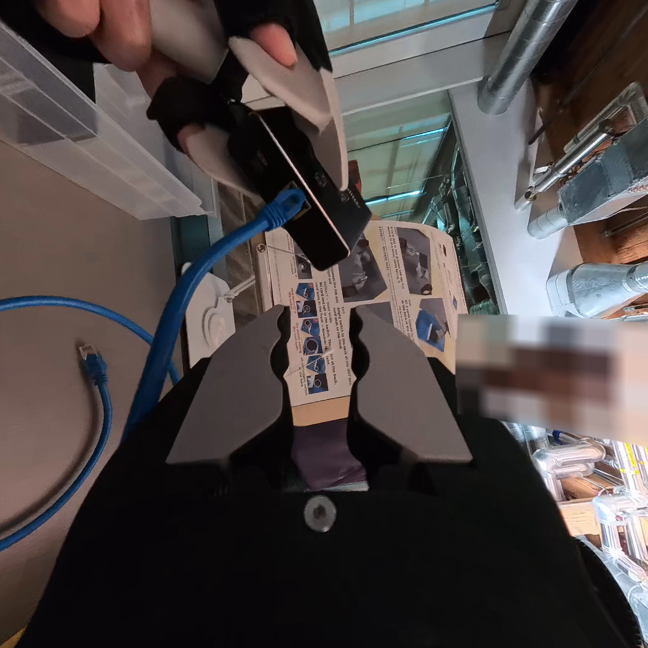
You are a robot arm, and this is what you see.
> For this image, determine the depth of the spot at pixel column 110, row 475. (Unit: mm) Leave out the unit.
60
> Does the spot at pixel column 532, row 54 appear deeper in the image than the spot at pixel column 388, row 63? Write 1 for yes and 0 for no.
0
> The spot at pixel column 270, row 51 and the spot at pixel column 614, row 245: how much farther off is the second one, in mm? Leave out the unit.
2396
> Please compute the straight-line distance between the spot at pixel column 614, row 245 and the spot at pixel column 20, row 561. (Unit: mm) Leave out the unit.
3823
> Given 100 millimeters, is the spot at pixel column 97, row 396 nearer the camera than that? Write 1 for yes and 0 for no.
0
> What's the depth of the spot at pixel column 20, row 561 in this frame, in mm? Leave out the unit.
190
